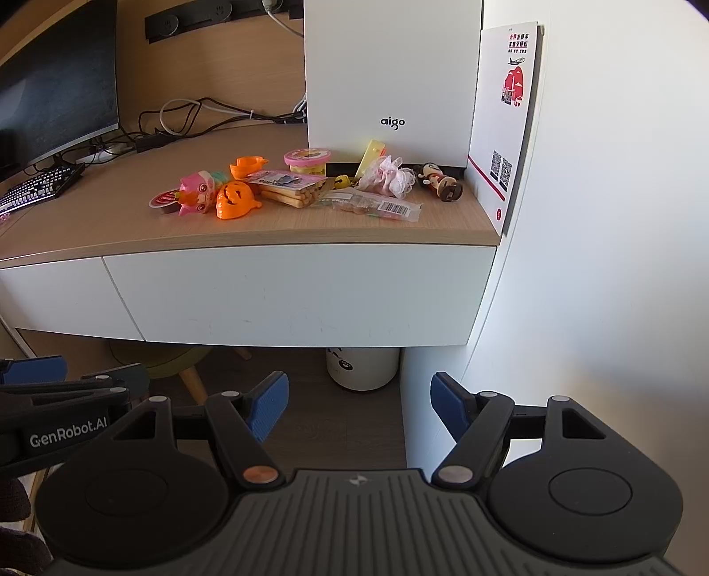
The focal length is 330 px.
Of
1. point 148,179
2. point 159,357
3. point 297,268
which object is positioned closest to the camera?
point 297,268

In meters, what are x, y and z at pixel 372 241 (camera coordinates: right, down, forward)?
(0.011, -0.063, 0.333)

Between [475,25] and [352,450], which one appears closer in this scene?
[475,25]

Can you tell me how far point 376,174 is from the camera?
1.166 ft

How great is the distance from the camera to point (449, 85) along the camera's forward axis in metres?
0.340

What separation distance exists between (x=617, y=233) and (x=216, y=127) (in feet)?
2.948

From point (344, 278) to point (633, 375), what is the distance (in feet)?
0.947

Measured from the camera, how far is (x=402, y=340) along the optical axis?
42.7 centimetres

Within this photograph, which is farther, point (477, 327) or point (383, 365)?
point (383, 365)

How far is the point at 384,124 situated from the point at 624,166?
0.305m

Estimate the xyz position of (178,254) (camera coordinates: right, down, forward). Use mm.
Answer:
(-205, -56, 334)

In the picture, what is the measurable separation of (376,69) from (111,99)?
70.8 cm

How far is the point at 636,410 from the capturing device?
0.438ft

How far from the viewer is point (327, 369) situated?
3.951ft

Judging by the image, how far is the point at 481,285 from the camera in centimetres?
37.0

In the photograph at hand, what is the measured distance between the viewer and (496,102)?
0.949 ft

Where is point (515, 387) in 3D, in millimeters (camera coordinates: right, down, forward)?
(151, 81, 300)

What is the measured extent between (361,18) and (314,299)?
0.343 m

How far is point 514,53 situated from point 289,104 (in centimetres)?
65.3

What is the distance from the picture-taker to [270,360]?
123.1 centimetres

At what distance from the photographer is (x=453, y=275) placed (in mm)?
361

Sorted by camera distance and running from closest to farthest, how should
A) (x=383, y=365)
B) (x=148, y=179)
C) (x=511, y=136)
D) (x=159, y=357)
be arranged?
(x=511, y=136)
(x=148, y=179)
(x=159, y=357)
(x=383, y=365)

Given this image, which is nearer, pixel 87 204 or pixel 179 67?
pixel 87 204
